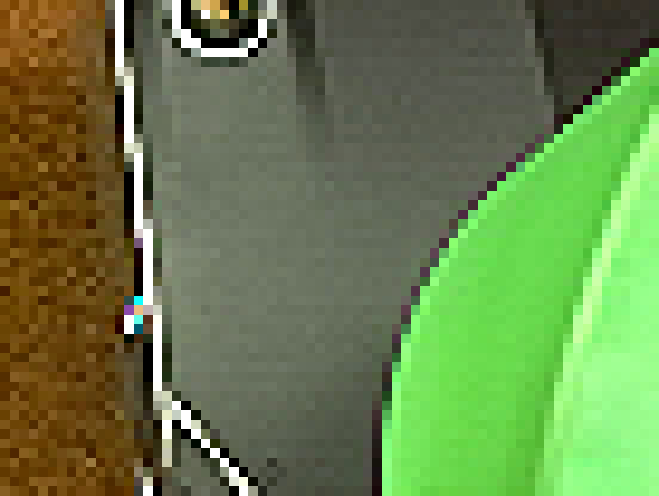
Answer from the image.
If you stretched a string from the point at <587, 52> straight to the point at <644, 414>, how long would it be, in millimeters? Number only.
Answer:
380
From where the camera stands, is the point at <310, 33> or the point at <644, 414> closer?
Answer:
point at <644, 414>
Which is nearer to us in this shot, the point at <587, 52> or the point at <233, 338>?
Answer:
point at <233, 338>
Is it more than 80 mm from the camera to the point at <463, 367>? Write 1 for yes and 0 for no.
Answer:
1
